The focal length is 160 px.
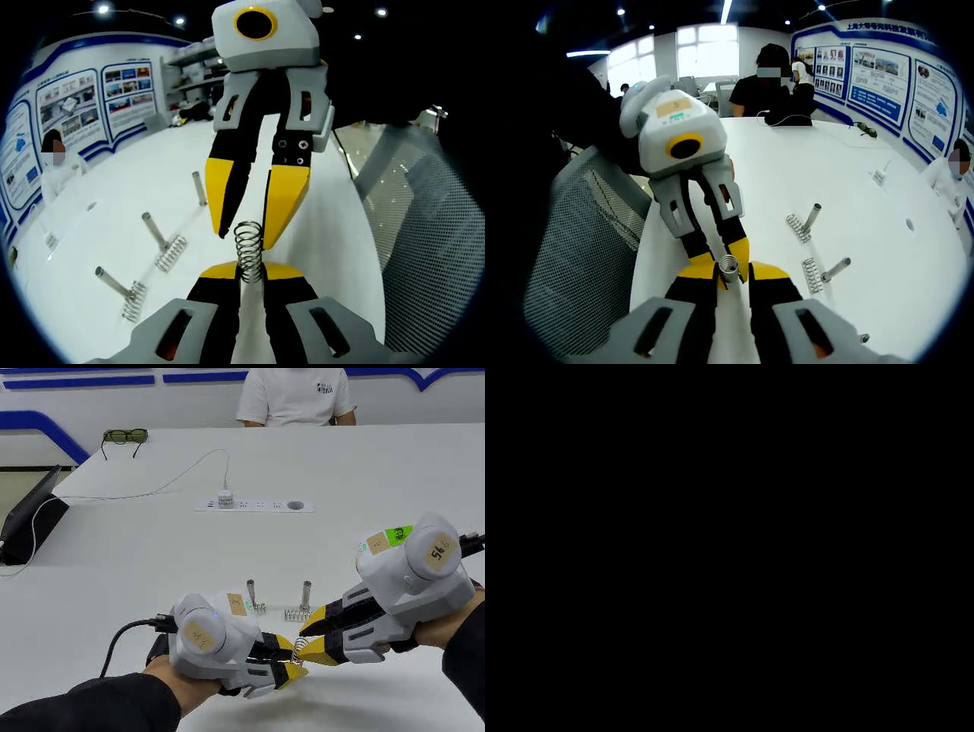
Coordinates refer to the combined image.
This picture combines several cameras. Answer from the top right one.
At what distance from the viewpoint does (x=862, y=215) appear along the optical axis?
0.248m

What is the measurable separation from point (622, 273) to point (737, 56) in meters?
4.914

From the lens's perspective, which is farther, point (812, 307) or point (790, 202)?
point (790, 202)

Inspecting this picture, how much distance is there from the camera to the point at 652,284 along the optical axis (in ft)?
0.549

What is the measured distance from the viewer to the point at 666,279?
17.5 cm

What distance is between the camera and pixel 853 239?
0.694 feet

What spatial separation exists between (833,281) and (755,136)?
474mm

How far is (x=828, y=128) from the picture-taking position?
0.642 meters

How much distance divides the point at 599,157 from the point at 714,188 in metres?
0.218

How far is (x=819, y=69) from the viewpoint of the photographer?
7.786ft

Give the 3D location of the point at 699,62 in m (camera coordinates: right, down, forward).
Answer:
(-0.973, -3.433, 3.353)

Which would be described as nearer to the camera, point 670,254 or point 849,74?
point 670,254

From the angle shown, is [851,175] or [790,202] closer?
[790,202]

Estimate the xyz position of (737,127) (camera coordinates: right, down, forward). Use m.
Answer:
(0.010, -0.235, 0.591)

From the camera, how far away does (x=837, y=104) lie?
2262 mm

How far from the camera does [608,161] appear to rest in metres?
0.208

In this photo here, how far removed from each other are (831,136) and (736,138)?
412mm
